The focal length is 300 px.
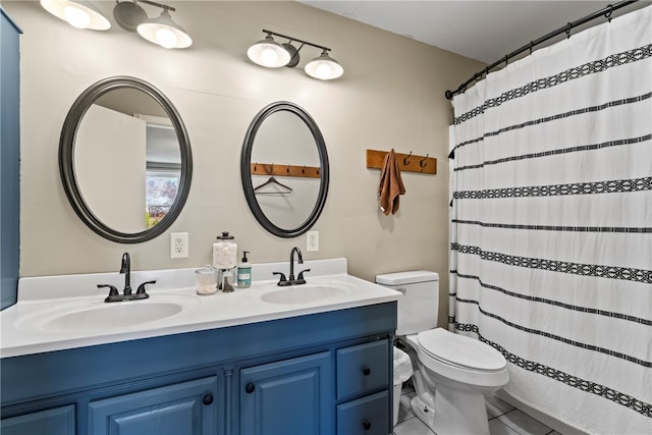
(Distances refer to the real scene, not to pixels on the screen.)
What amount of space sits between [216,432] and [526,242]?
1.83 meters

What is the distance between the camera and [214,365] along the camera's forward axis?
1.10 meters

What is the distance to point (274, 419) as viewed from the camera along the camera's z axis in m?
1.19

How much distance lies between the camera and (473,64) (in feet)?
8.22

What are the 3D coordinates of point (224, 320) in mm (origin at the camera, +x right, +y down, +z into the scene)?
(-370, 376, 1081)

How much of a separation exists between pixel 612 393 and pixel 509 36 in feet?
7.46

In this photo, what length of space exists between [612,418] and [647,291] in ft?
2.03

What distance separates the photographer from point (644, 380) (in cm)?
127

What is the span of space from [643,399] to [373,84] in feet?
7.06

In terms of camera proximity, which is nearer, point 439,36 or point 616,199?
point 616,199

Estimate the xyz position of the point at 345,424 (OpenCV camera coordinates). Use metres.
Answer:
(0.09, 0.93, 1.33)

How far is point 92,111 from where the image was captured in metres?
1.38

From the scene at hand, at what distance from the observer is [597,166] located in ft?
4.74

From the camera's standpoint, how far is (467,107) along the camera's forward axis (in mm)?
2203

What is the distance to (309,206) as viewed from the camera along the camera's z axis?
1844 millimetres

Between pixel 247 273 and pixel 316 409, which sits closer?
pixel 316 409

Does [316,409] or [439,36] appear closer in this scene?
[316,409]

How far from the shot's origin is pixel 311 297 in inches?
64.4

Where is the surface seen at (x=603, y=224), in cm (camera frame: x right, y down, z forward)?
(133, 3, 141)

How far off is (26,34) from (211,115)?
2.57 ft

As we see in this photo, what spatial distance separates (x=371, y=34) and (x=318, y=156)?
3.18 ft
